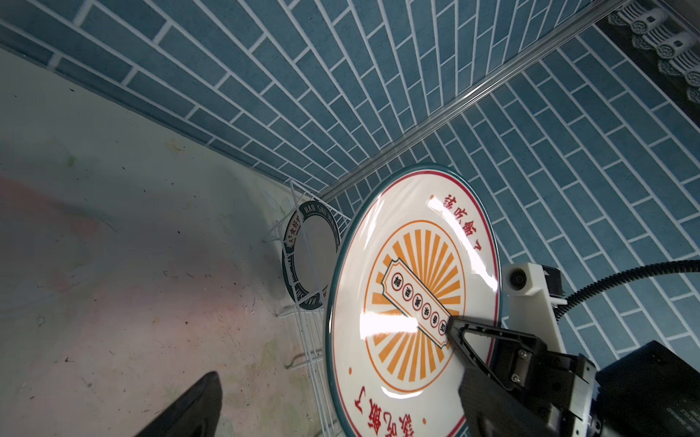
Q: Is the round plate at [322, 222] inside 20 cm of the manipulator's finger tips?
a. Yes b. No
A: b.
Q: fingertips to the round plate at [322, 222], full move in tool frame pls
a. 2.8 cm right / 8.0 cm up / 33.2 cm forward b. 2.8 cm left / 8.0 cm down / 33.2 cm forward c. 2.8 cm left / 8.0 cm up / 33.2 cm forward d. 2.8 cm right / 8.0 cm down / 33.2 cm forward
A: b.
